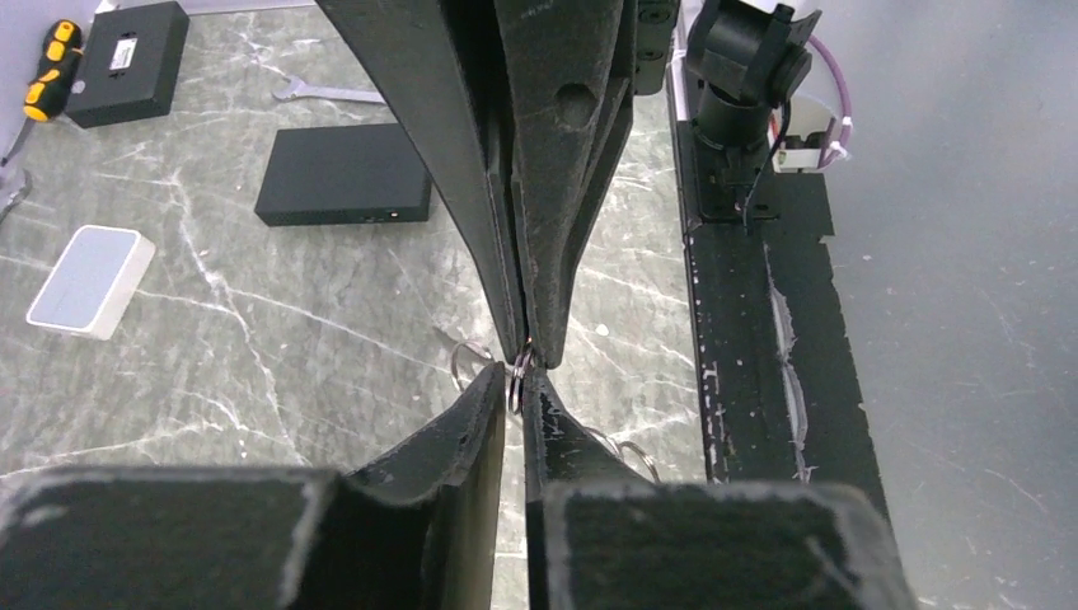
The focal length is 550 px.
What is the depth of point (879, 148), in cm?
50.1
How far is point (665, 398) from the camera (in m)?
0.426
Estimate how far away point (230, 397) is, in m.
0.457
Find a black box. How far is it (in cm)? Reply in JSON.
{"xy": [129, 69], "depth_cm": 60.4}
